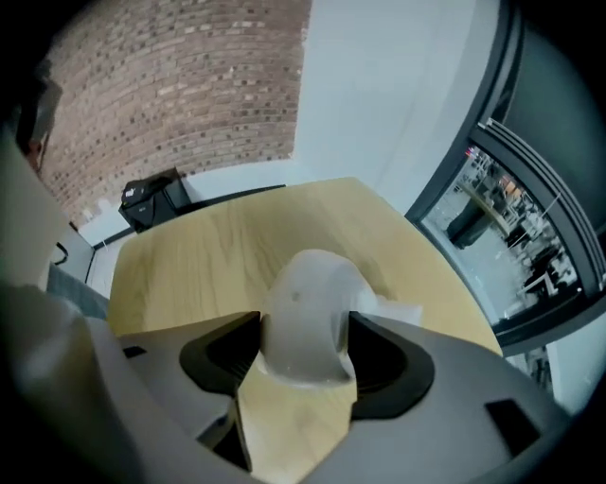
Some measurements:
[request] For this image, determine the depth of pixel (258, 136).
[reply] 105.6 centimeters
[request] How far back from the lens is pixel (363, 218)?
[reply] 27.4 centimeters
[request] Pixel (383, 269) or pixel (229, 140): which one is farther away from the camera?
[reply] pixel (229, 140)
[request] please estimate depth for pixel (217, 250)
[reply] 20.1 centimeters
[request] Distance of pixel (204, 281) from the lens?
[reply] 17.0 centimeters
